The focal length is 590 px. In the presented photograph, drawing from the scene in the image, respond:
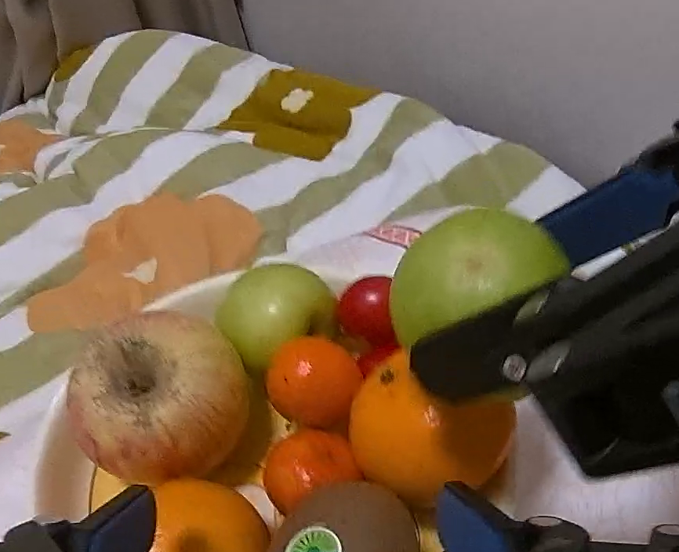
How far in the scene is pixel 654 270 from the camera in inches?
3.18

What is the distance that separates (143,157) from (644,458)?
772 mm

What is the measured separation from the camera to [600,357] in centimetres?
6.8

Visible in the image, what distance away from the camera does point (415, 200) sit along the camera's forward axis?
2.083ft

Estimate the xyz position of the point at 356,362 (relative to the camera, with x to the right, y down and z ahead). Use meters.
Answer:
(0.007, 0.033, 0.223)

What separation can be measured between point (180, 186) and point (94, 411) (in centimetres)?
55.6

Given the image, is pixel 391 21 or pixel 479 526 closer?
pixel 479 526

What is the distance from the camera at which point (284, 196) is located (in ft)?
2.289

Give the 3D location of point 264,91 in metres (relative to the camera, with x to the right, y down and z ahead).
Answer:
(-0.114, -0.297, 0.900)

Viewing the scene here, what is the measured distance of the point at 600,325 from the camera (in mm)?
74

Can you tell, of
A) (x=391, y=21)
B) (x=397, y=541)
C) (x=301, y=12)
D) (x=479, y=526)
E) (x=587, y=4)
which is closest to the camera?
(x=479, y=526)

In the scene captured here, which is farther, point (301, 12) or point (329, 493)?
point (301, 12)

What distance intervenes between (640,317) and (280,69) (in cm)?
96.7

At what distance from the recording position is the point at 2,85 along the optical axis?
3.486 ft

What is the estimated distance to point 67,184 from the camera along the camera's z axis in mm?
730

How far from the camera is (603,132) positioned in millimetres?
828

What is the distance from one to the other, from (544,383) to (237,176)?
2.223ft
